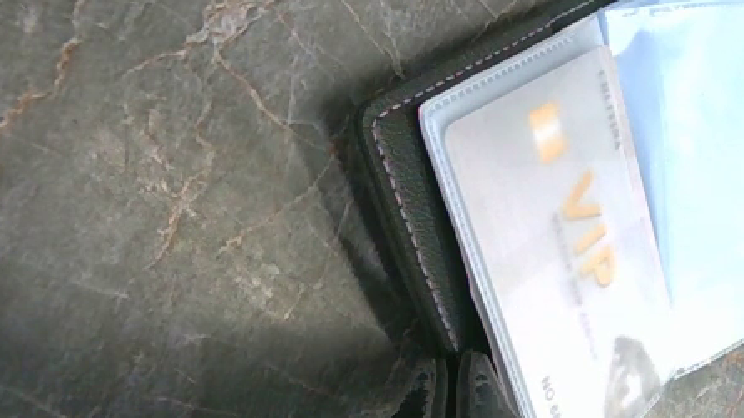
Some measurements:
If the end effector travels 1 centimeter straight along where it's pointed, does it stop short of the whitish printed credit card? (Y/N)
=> Y
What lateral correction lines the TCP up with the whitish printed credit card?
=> Right by 2.4 centimeters
